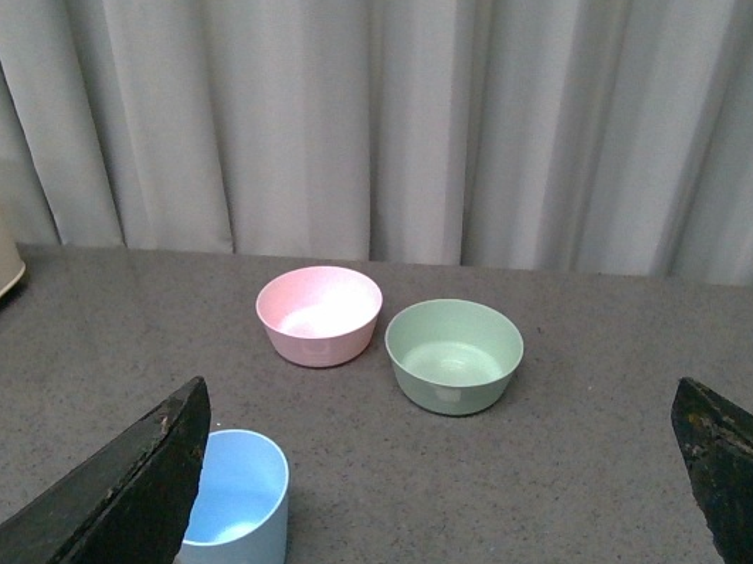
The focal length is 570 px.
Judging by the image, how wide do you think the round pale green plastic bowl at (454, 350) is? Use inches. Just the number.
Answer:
4.4
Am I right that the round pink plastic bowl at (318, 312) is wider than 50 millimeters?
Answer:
Yes.
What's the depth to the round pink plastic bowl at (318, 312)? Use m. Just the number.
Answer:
0.592
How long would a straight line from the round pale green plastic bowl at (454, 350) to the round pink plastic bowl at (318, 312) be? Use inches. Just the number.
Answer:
5.9
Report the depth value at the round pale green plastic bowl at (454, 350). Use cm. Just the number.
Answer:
53.7
